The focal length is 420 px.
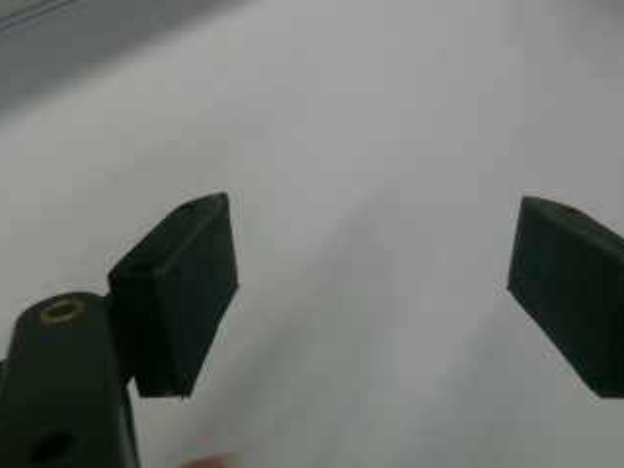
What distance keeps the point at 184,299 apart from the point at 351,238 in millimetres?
96

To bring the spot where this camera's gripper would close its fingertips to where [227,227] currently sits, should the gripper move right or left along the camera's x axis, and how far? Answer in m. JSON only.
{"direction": "left", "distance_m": 0.034}

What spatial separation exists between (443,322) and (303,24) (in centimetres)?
16.9

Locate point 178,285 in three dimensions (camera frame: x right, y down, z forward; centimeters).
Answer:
(-2.5, 1.0, 8.1)

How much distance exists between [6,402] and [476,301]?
147mm

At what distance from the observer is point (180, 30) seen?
0.213 meters

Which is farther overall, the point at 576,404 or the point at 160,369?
the point at 576,404

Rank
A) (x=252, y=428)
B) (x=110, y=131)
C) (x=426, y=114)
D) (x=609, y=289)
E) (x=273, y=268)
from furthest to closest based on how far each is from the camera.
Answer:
(x=426, y=114) > (x=110, y=131) > (x=273, y=268) > (x=252, y=428) > (x=609, y=289)

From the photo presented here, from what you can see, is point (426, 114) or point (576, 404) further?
point (426, 114)

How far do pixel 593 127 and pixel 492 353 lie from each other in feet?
0.478

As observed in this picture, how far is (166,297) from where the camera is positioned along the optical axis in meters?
0.076

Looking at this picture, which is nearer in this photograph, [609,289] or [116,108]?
[609,289]

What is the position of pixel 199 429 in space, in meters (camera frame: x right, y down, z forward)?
(-0.034, 0.061, 0.133)

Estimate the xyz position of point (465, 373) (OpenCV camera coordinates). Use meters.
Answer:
(0.055, 0.050, 0.148)

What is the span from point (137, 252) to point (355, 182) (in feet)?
0.380

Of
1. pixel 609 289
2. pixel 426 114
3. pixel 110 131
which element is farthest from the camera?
pixel 426 114

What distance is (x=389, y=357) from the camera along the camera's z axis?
0.487 ft

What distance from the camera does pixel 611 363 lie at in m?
0.074

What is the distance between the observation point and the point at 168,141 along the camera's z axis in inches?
7.17

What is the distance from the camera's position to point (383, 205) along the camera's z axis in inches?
7.01

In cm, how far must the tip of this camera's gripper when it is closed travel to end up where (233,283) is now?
3.9

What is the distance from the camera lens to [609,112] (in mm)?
222

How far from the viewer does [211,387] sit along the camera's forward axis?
13.9 cm

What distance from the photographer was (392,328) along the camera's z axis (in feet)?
0.503

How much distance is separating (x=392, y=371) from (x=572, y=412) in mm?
68

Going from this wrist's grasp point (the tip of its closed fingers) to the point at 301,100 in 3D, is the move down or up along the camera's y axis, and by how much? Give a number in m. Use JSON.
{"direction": "up", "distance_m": 0.058}

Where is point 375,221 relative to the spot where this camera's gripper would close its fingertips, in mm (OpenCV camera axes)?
(13, -1, 67)
